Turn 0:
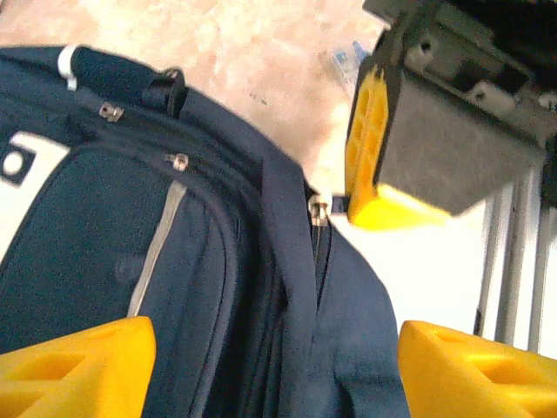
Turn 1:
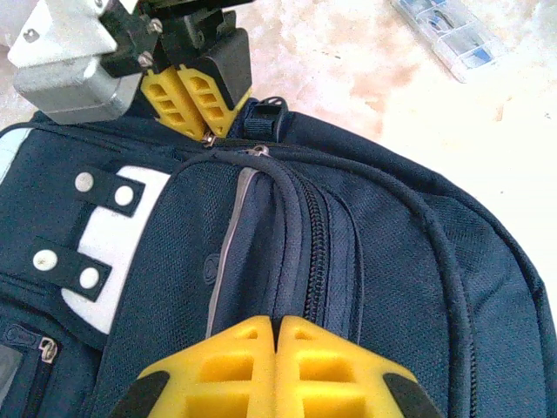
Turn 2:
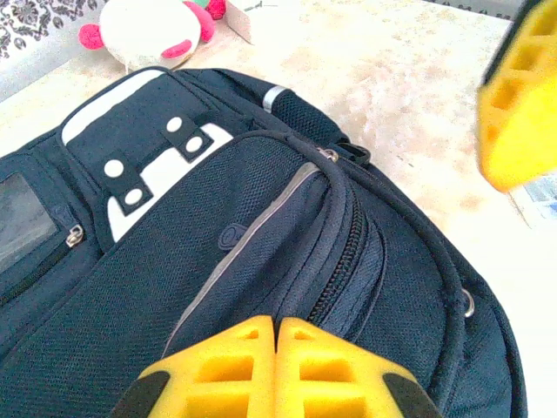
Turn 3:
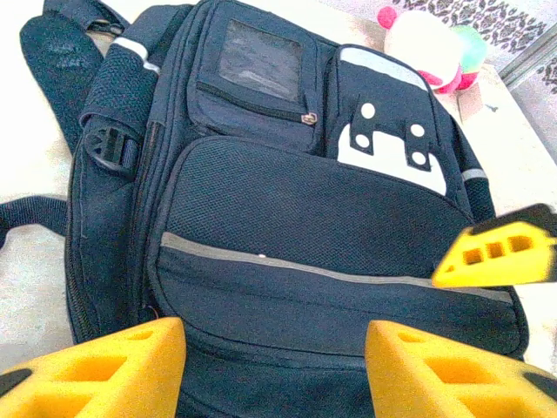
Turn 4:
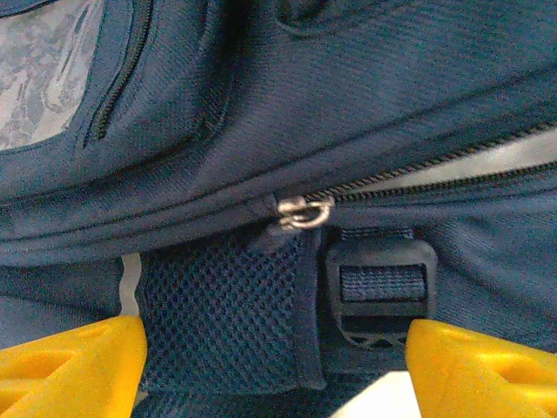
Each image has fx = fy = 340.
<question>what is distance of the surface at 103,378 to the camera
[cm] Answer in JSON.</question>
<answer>{"value_cm": 7.3}</answer>
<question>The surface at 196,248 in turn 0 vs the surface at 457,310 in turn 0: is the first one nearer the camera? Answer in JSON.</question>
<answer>{"value": true}</answer>
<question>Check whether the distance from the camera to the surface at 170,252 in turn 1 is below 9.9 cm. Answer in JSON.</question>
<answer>{"value": false}</answer>
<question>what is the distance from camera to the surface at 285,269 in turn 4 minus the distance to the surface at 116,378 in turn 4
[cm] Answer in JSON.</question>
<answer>{"value_cm": 2.9}</answer>
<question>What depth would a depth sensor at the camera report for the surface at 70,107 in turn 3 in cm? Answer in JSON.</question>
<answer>{"value_cm": 26.0}</answer>
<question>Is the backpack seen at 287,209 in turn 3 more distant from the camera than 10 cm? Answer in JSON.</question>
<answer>{"value": true}</answer>
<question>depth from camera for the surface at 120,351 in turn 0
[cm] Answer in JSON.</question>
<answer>{"value_cm": 7.5}</answer>
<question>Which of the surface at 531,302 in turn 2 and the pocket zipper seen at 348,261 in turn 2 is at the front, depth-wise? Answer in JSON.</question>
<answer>{"value": "pocket zipper seen at 348,261 in turn 2"}</answer>
